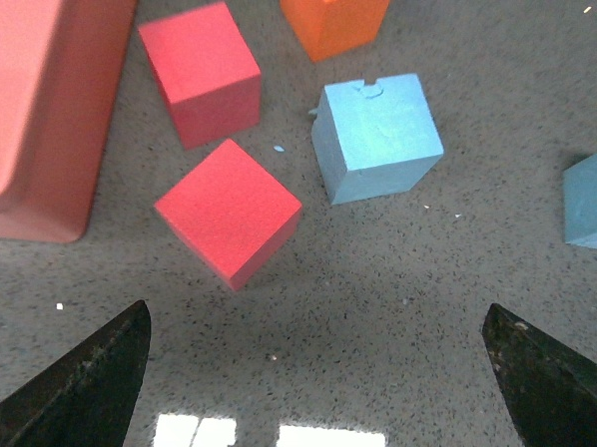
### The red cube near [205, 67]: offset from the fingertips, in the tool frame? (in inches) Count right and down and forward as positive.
(-2.1, -1.6, 7.3)

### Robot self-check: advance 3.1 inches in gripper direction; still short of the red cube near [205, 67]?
yes

